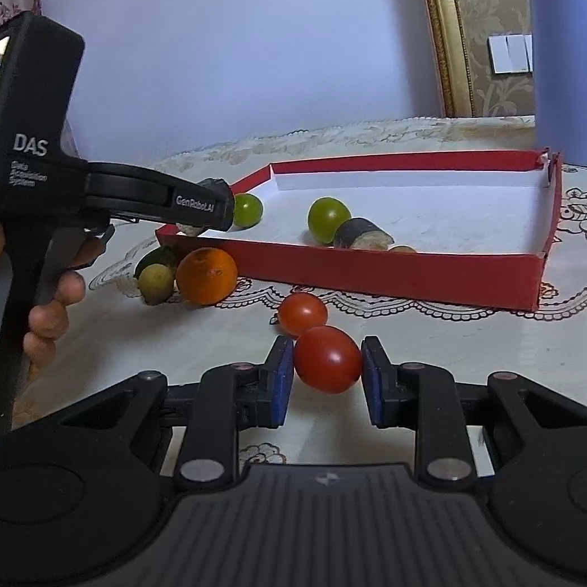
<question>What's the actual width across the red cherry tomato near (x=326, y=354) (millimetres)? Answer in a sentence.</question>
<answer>The span of the red cherry tomato near (x=326, y=354) from edge to edge is 23mm.</answer>
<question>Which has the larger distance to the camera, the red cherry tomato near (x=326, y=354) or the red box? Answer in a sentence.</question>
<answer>From the camera's viewpoint, the farther of the red cherry tomato near (x=326, y=354) and the red box is the red box.</answer>
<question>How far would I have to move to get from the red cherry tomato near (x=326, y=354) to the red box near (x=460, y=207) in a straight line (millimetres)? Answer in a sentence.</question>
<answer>From the red cherry tomato near (x=326, y=354) to the red box near (x=460, y=207) it is 255mm.</answer>
